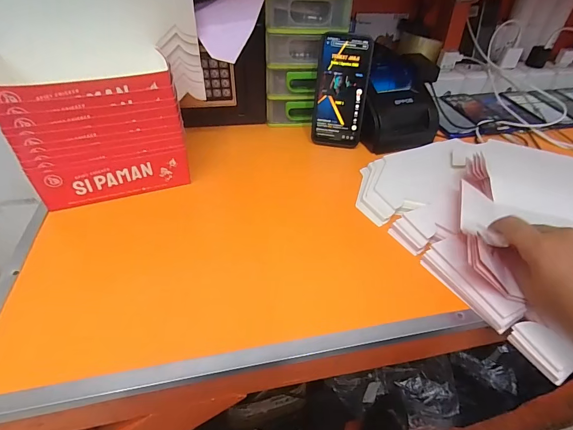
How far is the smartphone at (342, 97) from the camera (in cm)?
55.1
